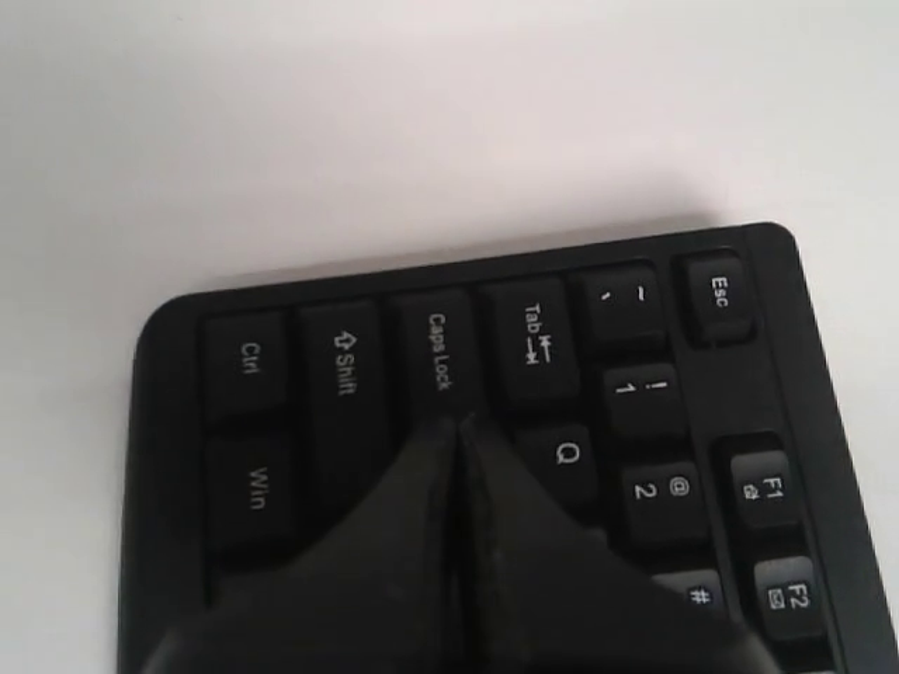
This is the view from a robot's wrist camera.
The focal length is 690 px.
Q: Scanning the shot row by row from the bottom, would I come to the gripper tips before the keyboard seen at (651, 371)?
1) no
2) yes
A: 2
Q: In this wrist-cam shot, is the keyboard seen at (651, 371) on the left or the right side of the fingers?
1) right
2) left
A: 1
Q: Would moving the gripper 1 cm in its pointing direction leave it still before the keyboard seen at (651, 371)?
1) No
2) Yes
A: 2
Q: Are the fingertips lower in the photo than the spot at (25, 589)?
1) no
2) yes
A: 1
